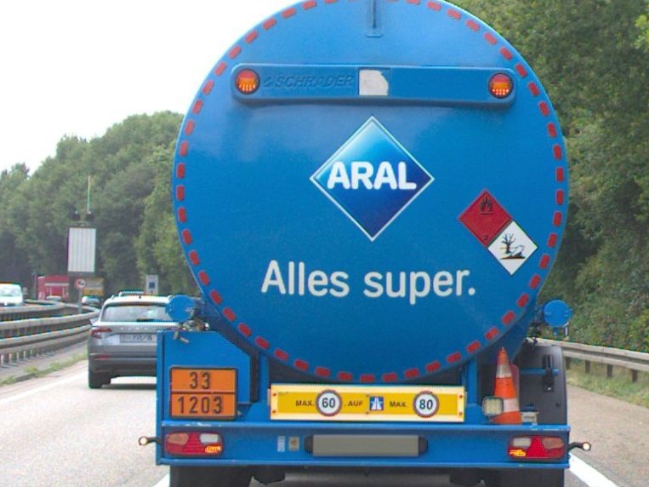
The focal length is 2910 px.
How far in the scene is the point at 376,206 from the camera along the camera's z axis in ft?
54.3

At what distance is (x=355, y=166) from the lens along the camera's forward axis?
54.3 feet

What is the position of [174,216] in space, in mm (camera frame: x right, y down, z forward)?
(-861, -155, 16871)

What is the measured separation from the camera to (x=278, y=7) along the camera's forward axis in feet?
54.8

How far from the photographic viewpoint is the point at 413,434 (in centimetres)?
1644

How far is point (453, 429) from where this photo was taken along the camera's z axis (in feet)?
53.6

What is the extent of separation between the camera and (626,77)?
193 ft

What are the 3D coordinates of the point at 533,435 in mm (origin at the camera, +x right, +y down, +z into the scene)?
(1189, 1086, 16551)

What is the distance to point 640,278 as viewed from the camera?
74896 mm

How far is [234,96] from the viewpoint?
1684 cm

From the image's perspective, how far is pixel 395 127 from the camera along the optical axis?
16.6 metres
